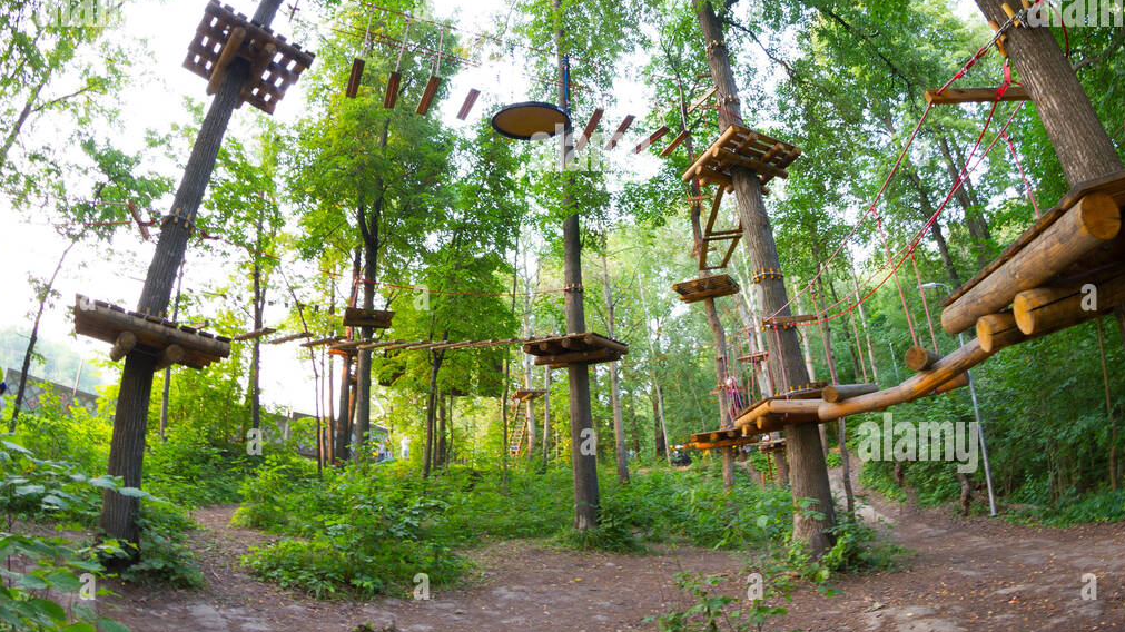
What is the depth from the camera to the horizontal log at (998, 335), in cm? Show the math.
Edge pixels: (977, 340), (1016, 324)
Physical span across the line of sight ≈ 29.5 cm
Span in pixels = √((1016 - 977)² + (340 - 324)²) = 42 px
Focal length ≈ 740 px
Distance = focal length · physical span / span in pixels = 740 · 29.5 / 42 = 519.8 cm
